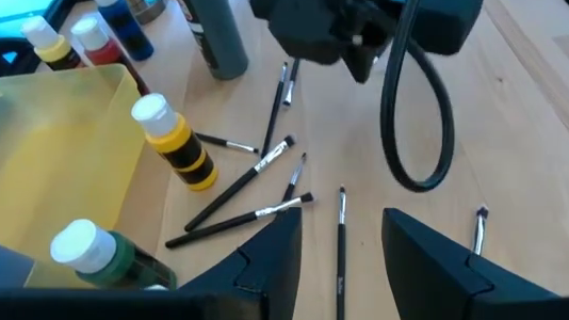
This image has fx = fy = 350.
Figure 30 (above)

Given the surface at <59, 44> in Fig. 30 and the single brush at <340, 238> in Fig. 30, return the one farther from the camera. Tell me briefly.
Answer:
It would be the surface at <59, 44> in Fig. 30.
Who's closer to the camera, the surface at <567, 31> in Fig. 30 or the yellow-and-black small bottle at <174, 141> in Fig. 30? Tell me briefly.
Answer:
The yellow-and-black small bottle at <174, 141> in Fig. 30, it seems.
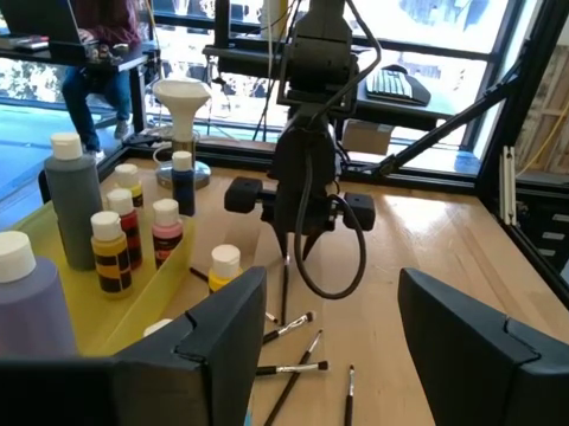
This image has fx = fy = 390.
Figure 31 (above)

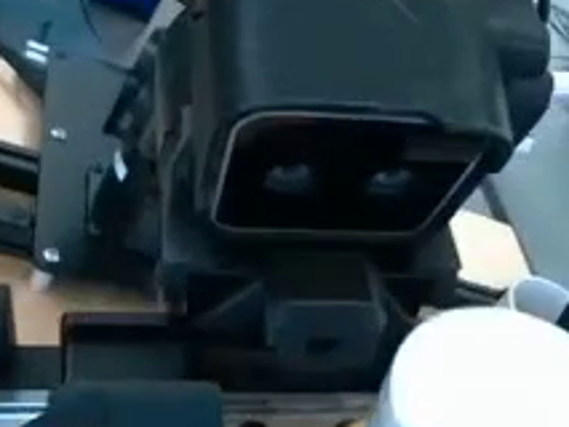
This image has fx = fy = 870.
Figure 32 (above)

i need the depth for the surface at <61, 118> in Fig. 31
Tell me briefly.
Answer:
It's roughly 326.7 cm from the lens.
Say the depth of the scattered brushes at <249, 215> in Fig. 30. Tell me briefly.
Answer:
Maybe 29.8 cm.
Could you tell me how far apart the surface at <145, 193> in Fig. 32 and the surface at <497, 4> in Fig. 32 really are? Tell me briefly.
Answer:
approx 36.3 cm
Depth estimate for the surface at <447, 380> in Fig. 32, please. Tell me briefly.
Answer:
Roughly 8.2 cm.
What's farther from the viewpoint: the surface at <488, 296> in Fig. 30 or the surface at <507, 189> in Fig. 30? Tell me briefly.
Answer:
It's the surface at <507, 189> in Fig. 30.
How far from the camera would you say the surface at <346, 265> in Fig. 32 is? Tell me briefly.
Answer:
The surface at <346, 265> in Fig. 32 sits about 17.0 cm away.
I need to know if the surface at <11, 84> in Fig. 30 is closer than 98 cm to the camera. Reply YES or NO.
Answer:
YES
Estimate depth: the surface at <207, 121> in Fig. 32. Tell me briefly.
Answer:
The camera is 14.0 cm from the surface at <207, 121> in Fig. 32.
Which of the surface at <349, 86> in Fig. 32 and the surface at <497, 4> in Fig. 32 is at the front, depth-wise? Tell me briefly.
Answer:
That's the surface at <349, 86> in Fig. 32.
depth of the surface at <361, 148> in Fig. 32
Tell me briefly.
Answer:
Looks like 14.2 cm.
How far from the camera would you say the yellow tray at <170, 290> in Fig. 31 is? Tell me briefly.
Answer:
43.4 cm or so.
